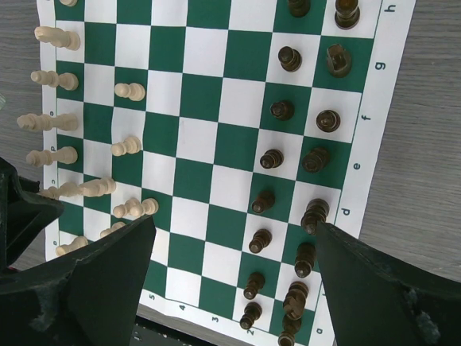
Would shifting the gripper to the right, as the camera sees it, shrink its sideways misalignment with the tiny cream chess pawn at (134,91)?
no
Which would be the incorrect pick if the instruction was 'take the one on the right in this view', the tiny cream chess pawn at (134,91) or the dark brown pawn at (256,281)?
the tiny cream chess pawn
